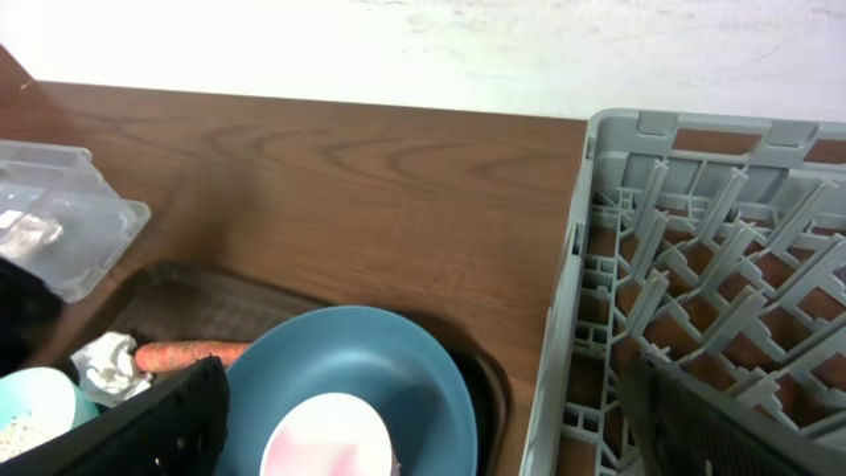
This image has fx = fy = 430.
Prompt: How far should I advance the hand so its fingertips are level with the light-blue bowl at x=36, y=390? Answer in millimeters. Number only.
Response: 185

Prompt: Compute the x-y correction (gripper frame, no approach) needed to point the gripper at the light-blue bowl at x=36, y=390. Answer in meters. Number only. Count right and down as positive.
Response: [-0.309, 0.184]

